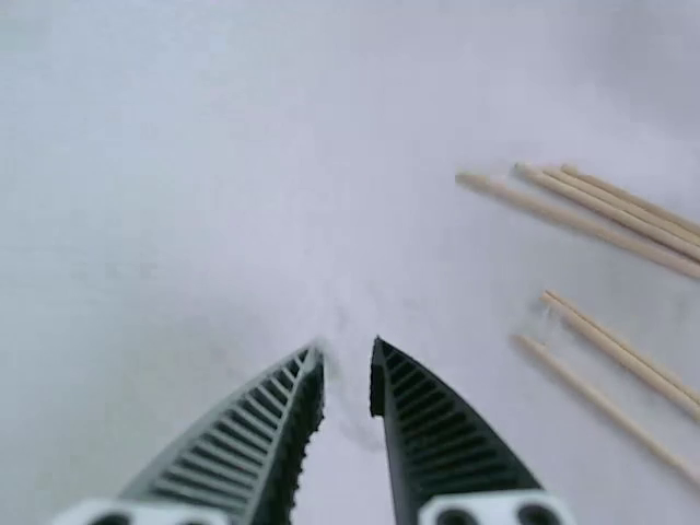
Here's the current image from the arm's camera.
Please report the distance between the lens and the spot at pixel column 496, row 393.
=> Maybe 8.9 inches.
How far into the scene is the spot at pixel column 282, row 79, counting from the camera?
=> Its depth is about 12.5 inches.
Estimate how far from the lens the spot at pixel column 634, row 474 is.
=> About 8.1 inches.
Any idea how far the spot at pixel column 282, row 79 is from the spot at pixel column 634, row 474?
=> Estimated: 11.2 inches.
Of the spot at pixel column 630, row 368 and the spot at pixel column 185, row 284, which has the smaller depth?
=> That's the spot at pixel column 630, row 368.
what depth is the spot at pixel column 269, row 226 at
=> Depth: 10.9 inches.
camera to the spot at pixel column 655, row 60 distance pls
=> I'd say 11.3 inches.
